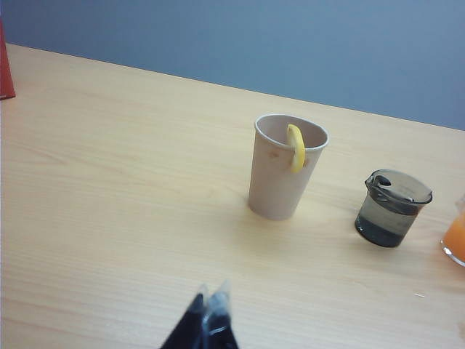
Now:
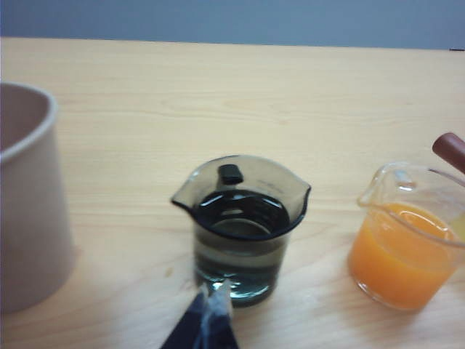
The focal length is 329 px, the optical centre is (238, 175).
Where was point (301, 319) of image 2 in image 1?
[415, 258]
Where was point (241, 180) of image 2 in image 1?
[390, 184]
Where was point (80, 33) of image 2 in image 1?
[251, 86]
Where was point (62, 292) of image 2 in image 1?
[294, 218]
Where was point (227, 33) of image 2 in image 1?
[349, 101]
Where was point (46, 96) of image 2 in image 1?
[321, 126]
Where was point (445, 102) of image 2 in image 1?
out of view
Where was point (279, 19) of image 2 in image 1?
[390, 98]
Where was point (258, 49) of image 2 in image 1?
[370, 115]
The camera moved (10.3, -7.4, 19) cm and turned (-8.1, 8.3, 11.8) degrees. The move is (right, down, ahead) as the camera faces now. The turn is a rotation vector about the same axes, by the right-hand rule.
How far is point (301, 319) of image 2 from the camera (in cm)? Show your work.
In image 1: (415, 258)
Lens distortion: small
With the camera's turn undone = (415, 258) rotated by (8.1, -8.3, -11.8) degrees = (363, 177)
Disparity in y = 177 - 319 = -142 px
Pixels from centre = 177 - 175 = 2 px
Depth = (focal length * move down - pixels from centre * move ahead) / disparity = (329 * (-7.4) - 2 * 19) / (-142) = (-2434.6 - 38) / (-142) = -2472.6 / (-142) = 17.4 cm
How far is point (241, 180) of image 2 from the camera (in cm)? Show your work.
In image 1: (390, 184)
Lens distortion: small
With the camera's turn undone = (390, 184) rotated by (8.1, -8.3, -11.8) degrees = (331, 113)
Disparity in x = 331 - 241 = 90 px
Pixels from centre = 331 - 238 = 93 px
Depth = (focal length * move right - pixels from centre * move ahead) / disparity = (329 * 10.3 - 93 * 19) / 90 = (3388.7 - 1767) / 90 = 1621.7 / 90 = 18.0 cm
